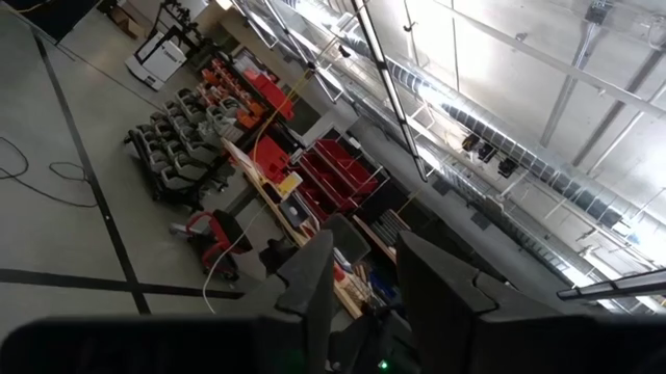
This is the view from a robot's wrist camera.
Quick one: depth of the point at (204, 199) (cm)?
Somewhere near 319.1cm.

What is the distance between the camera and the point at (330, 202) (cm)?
483.4cm or so.

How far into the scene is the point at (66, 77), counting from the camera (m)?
It's about 3.067m away.

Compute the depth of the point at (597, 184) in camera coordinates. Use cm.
Roughly 295.3cm from the viewpoint.

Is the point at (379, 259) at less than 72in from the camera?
no

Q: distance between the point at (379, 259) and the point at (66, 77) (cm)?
Looks like 377.9cm.

